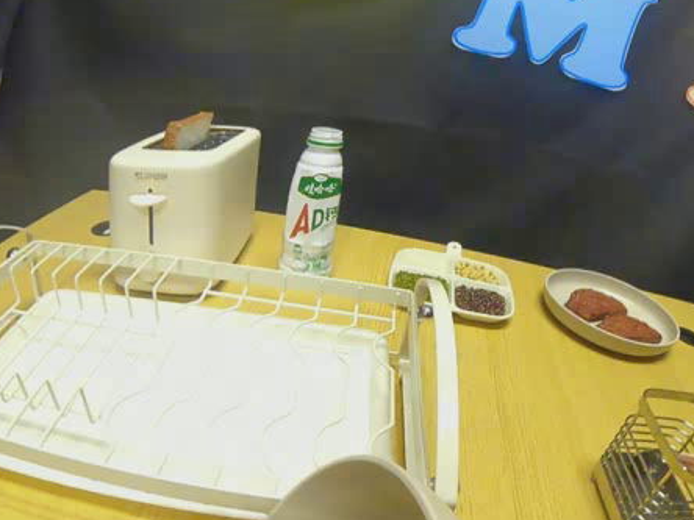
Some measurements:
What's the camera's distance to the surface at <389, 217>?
36.2 in from the camera.
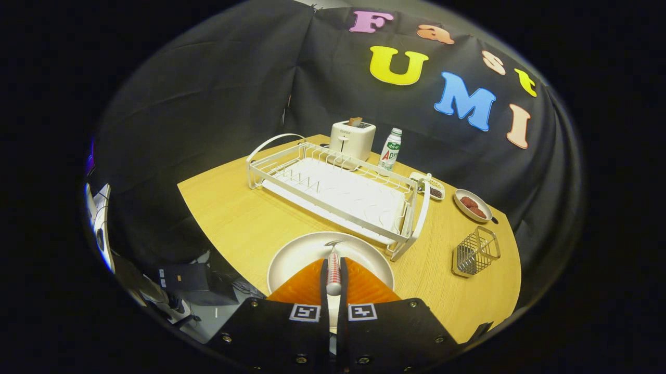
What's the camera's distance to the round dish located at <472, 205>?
20.7 in from the camera.
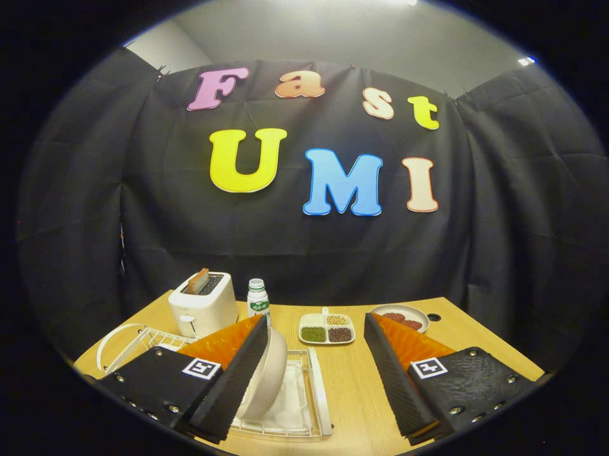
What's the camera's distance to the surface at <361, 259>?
32.4 in from the camera.
